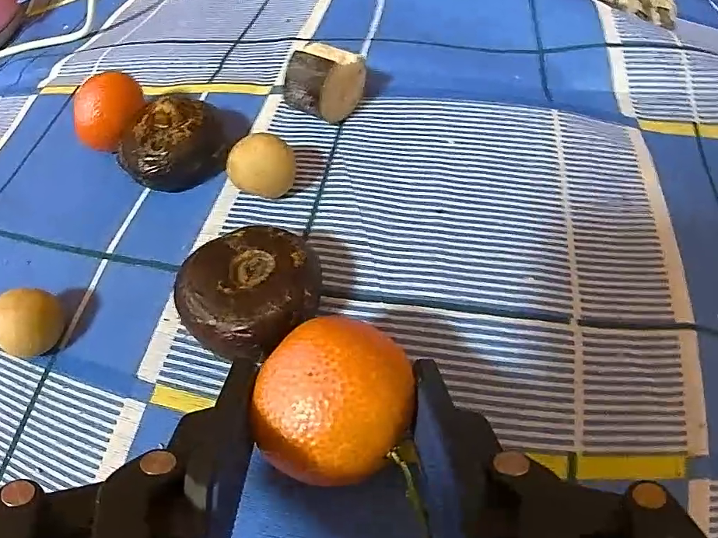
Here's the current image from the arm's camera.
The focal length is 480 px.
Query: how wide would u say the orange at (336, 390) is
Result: Roughly 3 cm.
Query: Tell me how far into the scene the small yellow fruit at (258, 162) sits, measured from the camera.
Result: I'd estimate 17 cm.
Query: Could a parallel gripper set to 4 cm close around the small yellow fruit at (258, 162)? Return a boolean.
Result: True
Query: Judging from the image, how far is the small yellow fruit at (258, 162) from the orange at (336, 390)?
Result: My estimate is 10 cm.
